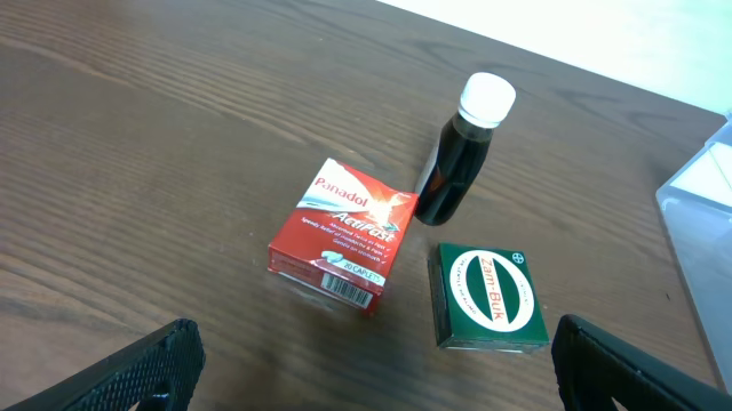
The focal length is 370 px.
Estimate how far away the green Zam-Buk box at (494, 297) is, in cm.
23.3
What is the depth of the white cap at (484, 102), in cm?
23.0
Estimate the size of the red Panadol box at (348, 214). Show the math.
Actual size ≈ 8.7 cm
Opposite edges: (316, 289), (366, 174)
Apparent size = sqrt((366 - 316)^2 + (289 - 174)^2) = 125 px
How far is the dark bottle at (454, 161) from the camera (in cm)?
26.1
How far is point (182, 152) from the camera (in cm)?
28.3
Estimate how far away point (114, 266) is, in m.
0.22
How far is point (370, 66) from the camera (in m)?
0.42
